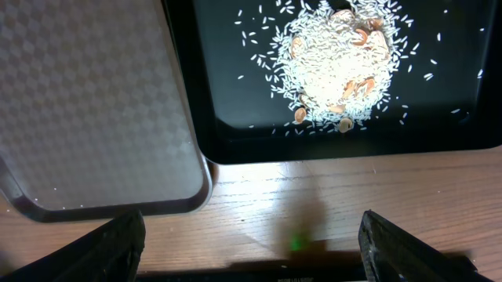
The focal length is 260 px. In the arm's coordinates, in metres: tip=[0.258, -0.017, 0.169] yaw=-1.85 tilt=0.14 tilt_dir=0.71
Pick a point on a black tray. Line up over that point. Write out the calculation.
Black tray: pixel (232, 105)
Going straight down, the gripper lands at: (269, 113)
Offset right in the picture: about -0.040 m
Offset up in the picture: about 0.007 m
Picture right, in the arm's axes = (cos(yaw), sin(yaw)) = (cos(-1.85), sin(-1.85)) = (-0.276, -0.961)
Picture up, in the arm's axes = (-sin(yaw), cos(yaw)) = (0.961, -0.276)
Move = offset right * picture right + offset up * picture up = -0.040 * (-0.276, -0.961) + 0.007 * (0.961, -0.276) = (0.018, 0.037) m
Goal = tip + move = (0.258, -0.017) + (0.018, 0.037) = (0.276, 0.020) m
Length of the move = sqrt(0.018^2 + 0.037^2) = 0.041 m
Lined up before moving (within 0.02 m)? 0.041 >= 0.02, so no
